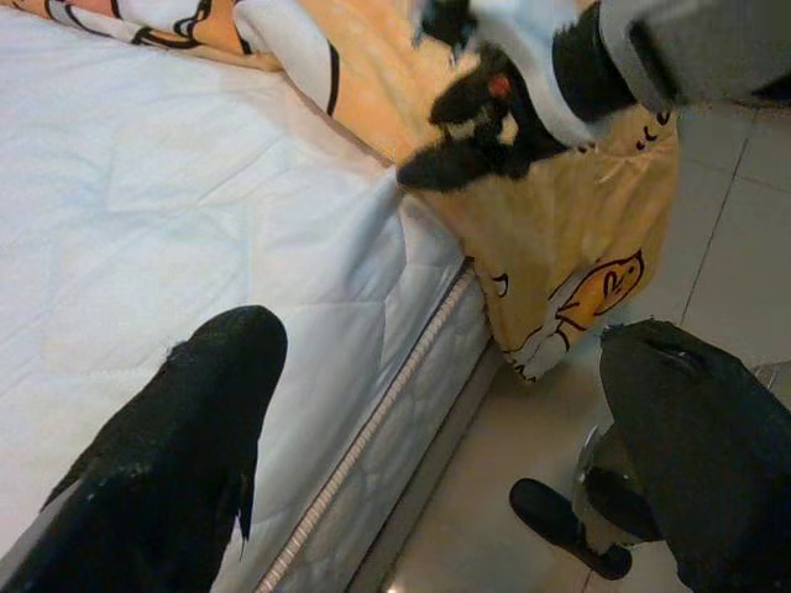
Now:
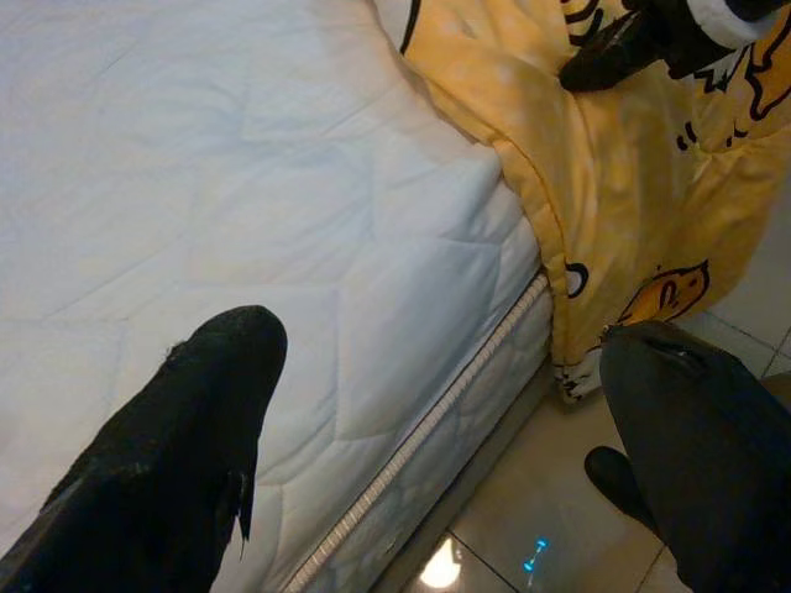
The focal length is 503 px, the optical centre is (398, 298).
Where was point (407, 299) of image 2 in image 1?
[288, 367]
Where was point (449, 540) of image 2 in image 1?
out of view
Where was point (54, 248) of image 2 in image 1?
out of view
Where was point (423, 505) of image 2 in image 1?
[337, 578]
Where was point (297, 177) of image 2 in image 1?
[167, 247]
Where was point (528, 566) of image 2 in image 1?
out of view
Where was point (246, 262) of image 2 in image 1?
[110, 343]
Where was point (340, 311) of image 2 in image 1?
hidden
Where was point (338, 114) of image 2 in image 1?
[210, 180]
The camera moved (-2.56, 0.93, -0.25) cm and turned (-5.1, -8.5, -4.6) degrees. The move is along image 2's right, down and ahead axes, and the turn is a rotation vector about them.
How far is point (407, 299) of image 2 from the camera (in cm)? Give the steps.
Same point in image 1: (288, 367)
Lens distortion: small
Corrected for the turn = (288, 367) rotated by (5.1, 8.5, 4.6) degrees = (362, 315)
Shift in x = 362 - 407 = -45 px
Pixels from centre = 362 - 398 = -36 px
Depth = (focal length · move right - pixels from centre · move ahead) / shift = (503 · (-2.56) - (-36) · (-0.25)) / (-45) = (-1287.68 - 9) / (-45) = -1296.68 / (-45) = 28.8 cm
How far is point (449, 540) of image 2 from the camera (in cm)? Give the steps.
Same point in image 1: out of view, so can't triangulate
Depth by eye ≈ 77.8 cm
